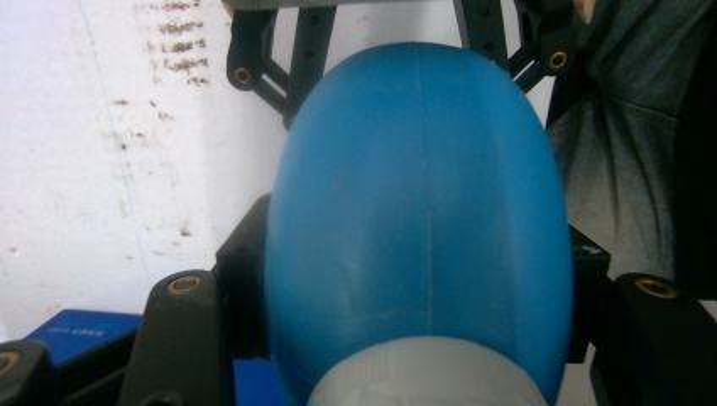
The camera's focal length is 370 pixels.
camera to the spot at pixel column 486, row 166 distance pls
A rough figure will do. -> That's 7 cm.
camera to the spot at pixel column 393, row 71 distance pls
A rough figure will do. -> That's 8 cm.
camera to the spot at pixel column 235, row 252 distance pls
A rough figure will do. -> That's 8 cm.
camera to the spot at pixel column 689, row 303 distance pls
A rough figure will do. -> That's 7 cm.
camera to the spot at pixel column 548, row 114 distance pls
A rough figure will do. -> That's 45 cm.
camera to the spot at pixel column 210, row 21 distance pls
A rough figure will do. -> That's 23 cm.
